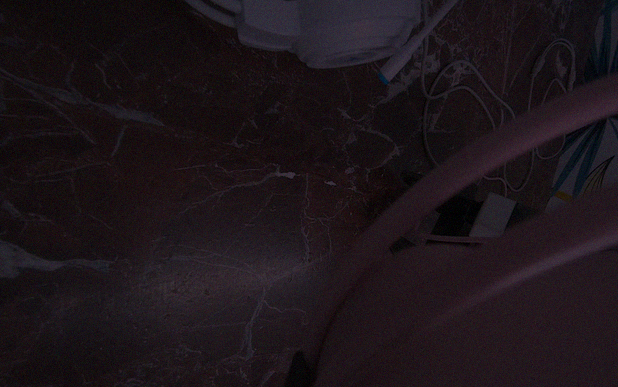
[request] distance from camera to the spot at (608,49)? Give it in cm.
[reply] 60.0
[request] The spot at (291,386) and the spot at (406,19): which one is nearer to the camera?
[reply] spot at (291,386)
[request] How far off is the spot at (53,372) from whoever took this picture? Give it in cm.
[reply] 19.8
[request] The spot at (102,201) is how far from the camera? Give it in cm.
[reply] 19.5
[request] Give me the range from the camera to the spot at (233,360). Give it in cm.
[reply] 27.5
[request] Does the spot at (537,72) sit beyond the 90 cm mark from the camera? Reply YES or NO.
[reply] NO.
